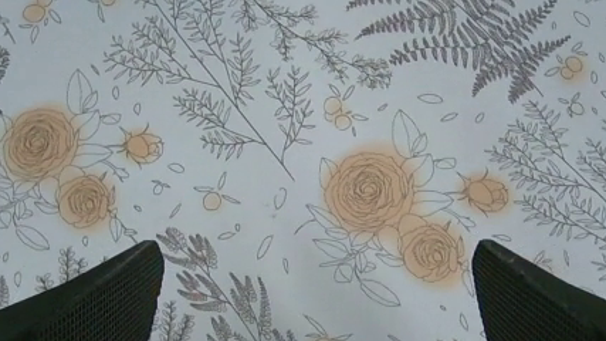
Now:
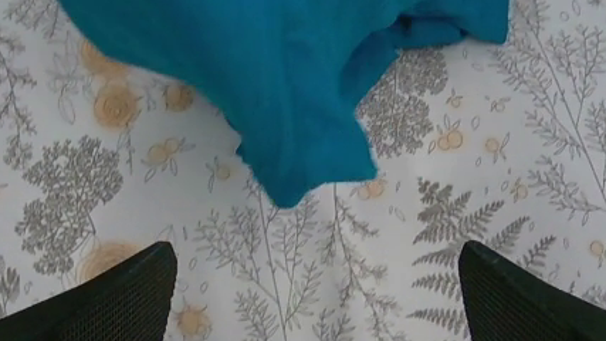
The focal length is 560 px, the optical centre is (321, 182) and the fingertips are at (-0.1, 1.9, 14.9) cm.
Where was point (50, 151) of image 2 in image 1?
out of view
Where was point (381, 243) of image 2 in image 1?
out of view
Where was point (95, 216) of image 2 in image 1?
out of view
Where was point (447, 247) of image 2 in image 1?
out of view
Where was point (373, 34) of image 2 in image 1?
out of view
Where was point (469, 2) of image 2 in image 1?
out of view
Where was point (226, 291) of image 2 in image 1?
[162, 102]
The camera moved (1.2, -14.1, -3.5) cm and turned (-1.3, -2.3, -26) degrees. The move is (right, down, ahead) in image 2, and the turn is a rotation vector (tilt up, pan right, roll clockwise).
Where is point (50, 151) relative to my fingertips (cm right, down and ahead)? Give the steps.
In image 1: out of view, so can't triangulate
Depth ≈ 34.2 cm
Right of the camera = (x − centre x) × depth / focal length = (50 − 321) × 34.2 / 560 = -16.6 cm
Down from the camera = (y − centre y) × depth / focal length = (151 − 182) × 34.2 / 560 = -1.9 cm
Offset = (right, down, depth) − fingertips = (-16.6, -1.9, 34.2) − (-0.1, 1.9, 14.9) = (-16.5, -3.8, 19.3) cm
Is that point where the fingertips would close? no
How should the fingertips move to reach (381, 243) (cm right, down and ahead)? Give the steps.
In image 1: out of view, so can't triangulate
Depth ≈ 33.4 cm
Right of the camera = (x − centre x) × depth / focal length = (381 − 321) × 33.4 / 560 = 3.6 cm
Down from the camera = (y − centre y) × depth / focal length = (243 − 182) × 33.4 / 560 = 3.6 cm
Offset = (right, down, depth) − fingertips = (3.6, 3.6, 33.4) − (-0.1, 1.9, 14.9) = (3.7, 1.7, 18.5) cm
Is that point where the fingertips would close? no
